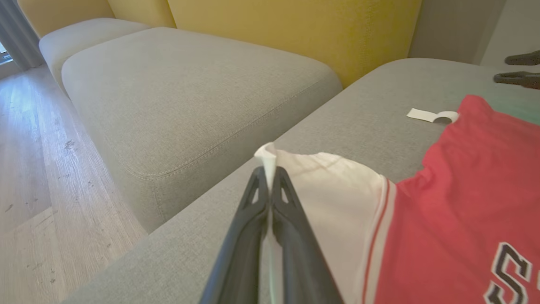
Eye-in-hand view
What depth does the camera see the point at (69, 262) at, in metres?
0.626 metres
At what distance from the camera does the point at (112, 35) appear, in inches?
45.9 inches
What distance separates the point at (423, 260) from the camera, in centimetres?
17.1 centimetres
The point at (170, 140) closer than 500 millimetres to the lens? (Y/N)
Y
